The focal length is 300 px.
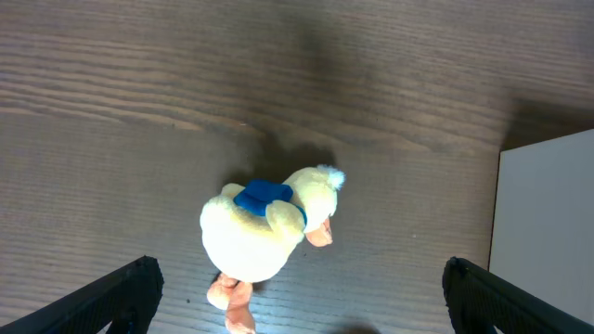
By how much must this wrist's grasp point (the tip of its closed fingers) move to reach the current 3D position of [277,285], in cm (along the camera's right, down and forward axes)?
(-1.8, 7.3, 17.8)

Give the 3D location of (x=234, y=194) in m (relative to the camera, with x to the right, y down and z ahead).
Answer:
(-0.053, 0.022, 0.246)

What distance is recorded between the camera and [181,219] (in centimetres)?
27.6

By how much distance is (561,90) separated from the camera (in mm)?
314

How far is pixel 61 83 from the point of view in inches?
11.23

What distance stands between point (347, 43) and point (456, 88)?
120 mm

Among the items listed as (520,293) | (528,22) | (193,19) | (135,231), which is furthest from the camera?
(528,22)

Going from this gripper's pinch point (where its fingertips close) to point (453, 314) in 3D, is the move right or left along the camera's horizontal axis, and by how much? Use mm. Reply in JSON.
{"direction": "right", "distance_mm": 49}

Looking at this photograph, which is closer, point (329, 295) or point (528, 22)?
point (329, 295)

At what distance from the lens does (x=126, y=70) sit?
0.290 metres

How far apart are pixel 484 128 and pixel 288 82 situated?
0.670ft

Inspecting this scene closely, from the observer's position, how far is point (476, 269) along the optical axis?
85mm

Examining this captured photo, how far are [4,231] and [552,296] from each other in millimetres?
439

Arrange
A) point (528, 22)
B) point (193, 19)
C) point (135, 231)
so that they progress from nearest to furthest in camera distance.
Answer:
point (135, 231)
point (193, 19)
point (528, 22)

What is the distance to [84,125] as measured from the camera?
0.281 meters

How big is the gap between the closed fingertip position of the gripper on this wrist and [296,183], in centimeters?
14.5

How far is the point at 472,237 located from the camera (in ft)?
0.946

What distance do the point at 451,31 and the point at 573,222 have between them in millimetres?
216

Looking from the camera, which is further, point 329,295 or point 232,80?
point 232,80

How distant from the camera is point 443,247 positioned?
0.938ft

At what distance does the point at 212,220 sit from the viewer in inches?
8.67

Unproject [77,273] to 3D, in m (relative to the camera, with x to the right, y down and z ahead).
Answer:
(-0.197, 0.094, 0.265)

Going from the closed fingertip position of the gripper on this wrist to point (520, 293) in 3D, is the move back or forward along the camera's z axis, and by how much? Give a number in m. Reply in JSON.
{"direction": "back", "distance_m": 0.025}

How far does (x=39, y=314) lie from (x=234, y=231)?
0.156 metres

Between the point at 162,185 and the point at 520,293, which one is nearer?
the point at 520,293

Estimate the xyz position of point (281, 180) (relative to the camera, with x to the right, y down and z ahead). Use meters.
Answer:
(-0.016, 0.012, 0.285)

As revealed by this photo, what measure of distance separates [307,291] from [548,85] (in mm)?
326
